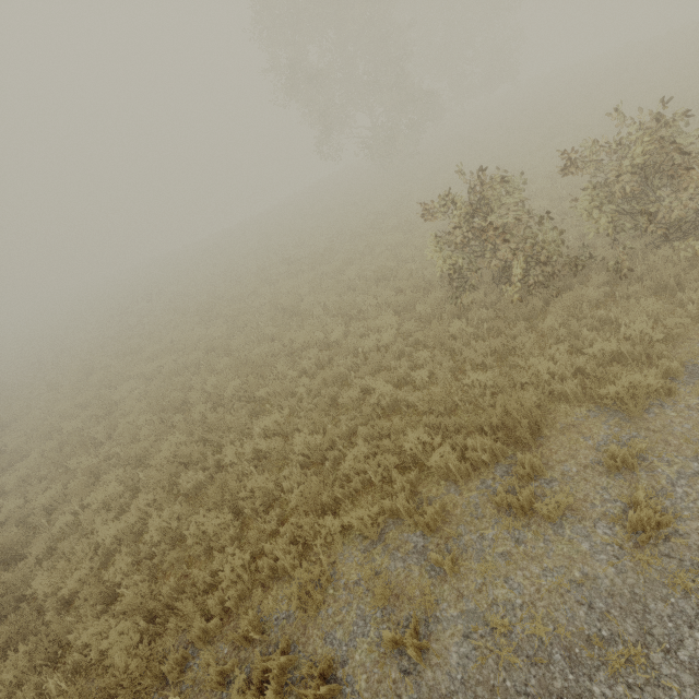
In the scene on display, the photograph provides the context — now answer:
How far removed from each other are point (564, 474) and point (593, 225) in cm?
719

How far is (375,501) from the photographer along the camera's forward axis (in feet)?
17.9

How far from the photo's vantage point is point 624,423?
4727mm

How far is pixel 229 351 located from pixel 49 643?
27.3 ft

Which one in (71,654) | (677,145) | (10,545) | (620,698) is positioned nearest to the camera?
(620,698)

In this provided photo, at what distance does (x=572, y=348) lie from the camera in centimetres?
636

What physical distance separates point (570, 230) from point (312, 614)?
10.1 meters

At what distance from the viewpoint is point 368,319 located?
377 inches

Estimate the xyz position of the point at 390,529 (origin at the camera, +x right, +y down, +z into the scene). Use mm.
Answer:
(574, 2518, 4898)

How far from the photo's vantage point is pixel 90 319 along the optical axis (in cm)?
2848

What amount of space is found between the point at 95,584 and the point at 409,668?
5.31 meters

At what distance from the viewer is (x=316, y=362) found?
9102 mm

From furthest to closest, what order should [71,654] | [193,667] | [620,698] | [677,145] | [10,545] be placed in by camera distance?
1. [10,545]
2. [677,145]
3. [71,654]
4. [193,667]
5. [620,698]

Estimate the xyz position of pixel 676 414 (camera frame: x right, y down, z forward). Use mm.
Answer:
(4245, 843, 4535)

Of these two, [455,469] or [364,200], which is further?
[364,200]

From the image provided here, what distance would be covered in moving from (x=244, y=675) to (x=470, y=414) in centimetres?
441

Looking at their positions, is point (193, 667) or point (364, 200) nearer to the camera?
point (193, 667)

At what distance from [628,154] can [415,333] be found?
4.96 meters

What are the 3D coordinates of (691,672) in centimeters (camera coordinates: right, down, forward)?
(280, 264, 286)

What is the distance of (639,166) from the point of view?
659 centimetres

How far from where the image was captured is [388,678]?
137 inches

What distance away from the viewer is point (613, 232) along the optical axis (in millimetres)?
6684
